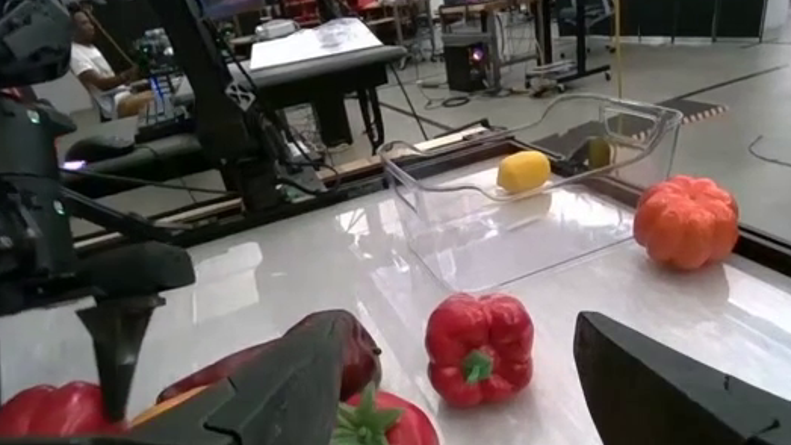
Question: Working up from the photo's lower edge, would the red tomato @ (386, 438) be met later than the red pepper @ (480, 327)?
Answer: no

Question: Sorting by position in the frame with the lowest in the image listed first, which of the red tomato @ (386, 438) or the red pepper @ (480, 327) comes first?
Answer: the red tomato

